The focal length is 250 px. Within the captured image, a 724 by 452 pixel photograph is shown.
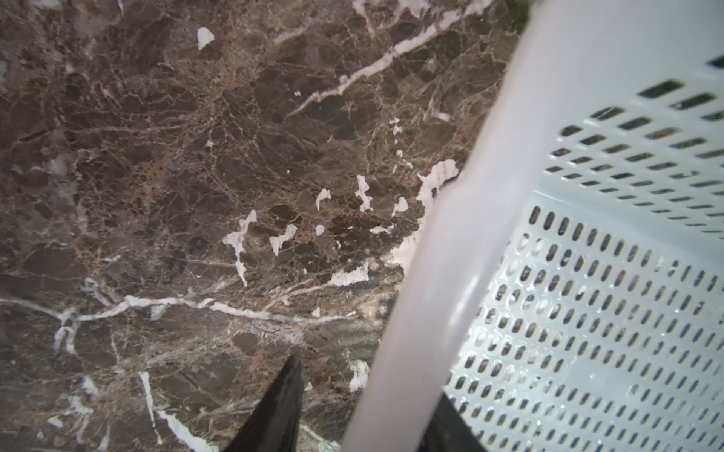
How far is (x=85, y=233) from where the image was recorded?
0.509 ft

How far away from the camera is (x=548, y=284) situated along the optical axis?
0.490 ft

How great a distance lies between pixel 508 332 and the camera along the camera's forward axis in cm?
15.3

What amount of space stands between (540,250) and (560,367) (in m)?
0.074

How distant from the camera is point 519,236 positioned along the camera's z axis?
0.144 m

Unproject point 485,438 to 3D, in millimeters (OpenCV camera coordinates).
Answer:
(87, 130, 165)

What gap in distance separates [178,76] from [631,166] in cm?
21.4

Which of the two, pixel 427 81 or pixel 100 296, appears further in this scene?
pixel 100 296

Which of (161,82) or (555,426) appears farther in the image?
(555,426)

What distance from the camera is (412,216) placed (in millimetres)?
155

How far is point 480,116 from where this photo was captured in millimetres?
145

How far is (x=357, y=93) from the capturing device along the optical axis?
14.3 cm

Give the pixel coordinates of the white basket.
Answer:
(450, 235)

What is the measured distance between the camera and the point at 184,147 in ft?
0.482

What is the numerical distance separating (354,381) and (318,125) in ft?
0.519

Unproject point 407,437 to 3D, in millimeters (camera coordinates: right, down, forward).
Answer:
(13, 45, 58)

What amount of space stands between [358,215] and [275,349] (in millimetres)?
100
